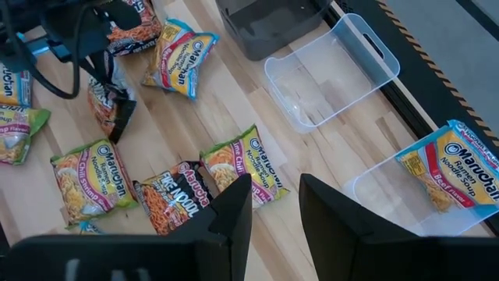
### Would choosing the Beef packet located at (172,194) be an error if the request was for whichever of the Beef packet located at (172,194) and the Lime Chili Shrimp packet located at (449,160) is further right in the image?
A: yes
B: no
A

### Wiping the photo from its left edge toward its right edge, which gets reached sooner, the Beef packet located at (172,194) or the Lime Chili Shrimp packet located at (449,160)?
A: the Beef packet
B: the Lime Chili Shrimp packet
A

